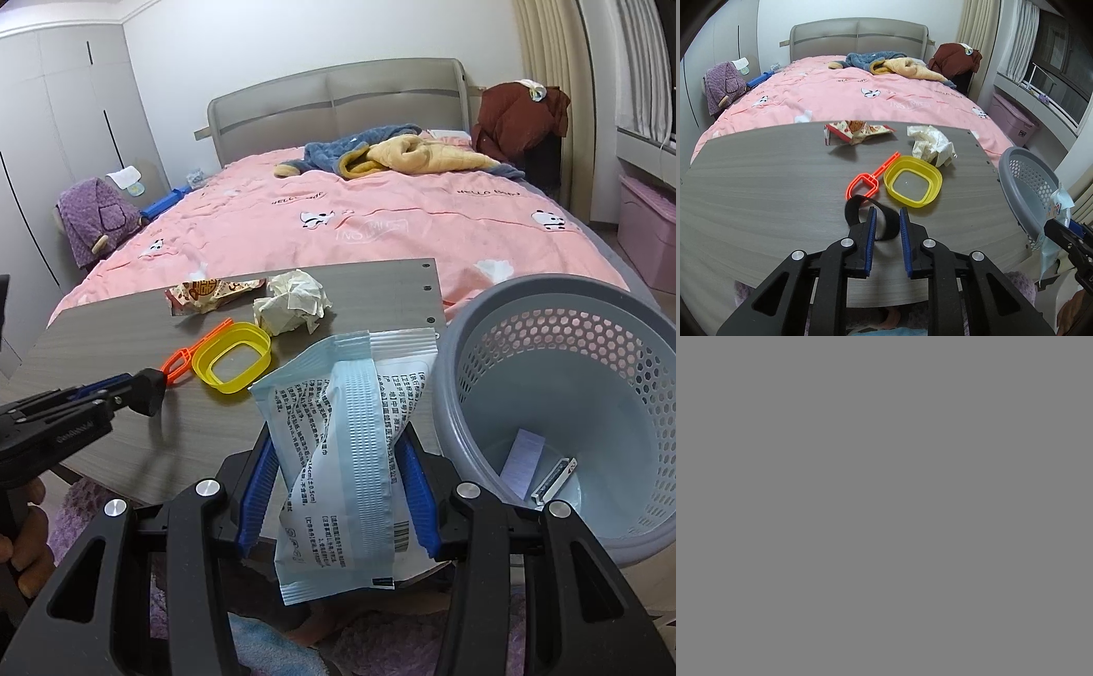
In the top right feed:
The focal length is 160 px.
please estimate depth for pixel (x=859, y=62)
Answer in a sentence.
Relative to the camera, pixel (x=859, y=62) sits at a depth of 92.0 centimetres.
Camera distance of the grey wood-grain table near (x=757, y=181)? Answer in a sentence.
Looking through the camera, the grey wood-grain table near (x=757, y=181) is about 18.5 centimetres away.
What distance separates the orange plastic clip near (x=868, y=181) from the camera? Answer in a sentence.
The orange plastic clip near (x=868, y=181) sits 19.5 centimetres from the camera.
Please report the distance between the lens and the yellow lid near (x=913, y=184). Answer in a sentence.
The yellow lid near (x=913, y=184) has a depth from the camera of 21.5 centimetres.
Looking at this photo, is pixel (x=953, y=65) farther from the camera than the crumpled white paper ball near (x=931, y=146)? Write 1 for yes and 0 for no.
1
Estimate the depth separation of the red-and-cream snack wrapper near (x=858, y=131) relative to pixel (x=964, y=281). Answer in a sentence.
From the viewpoint, the red-and-cream snack wrapper near (x=858, y=131) is farther than pixel (x=964, y=281) by approximately 19.2 centimetres.
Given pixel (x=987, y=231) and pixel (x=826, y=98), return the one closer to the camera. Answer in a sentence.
For pixel (x=987, y=231) versus pixel (x=826, y=98), closer to the camera is pixel (x=987, y=231).
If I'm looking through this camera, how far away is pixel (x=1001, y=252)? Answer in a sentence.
From the look of it, pixel (x=1001, y=252) is 15.6 centimetres from the camera.
